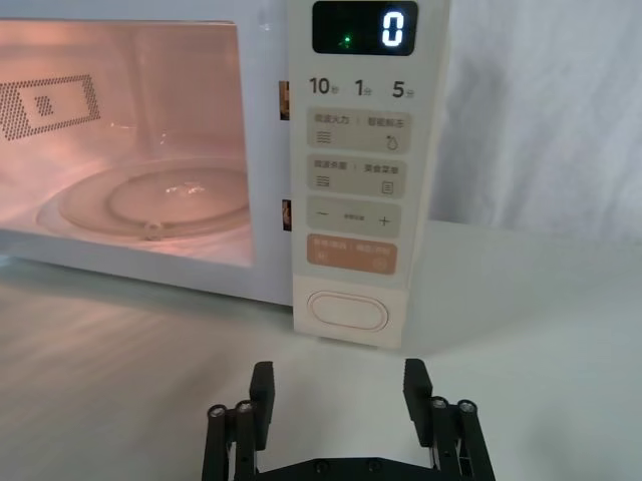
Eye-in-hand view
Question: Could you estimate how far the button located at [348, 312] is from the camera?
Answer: 279 mm

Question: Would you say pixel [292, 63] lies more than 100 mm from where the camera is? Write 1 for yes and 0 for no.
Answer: 1

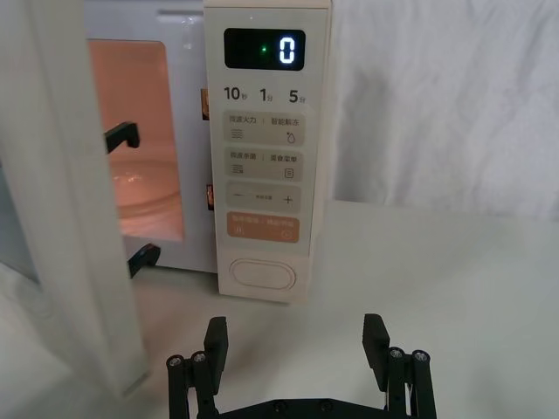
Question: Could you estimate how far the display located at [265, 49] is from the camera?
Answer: 219 mm

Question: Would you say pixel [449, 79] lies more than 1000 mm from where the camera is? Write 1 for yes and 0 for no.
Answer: 0

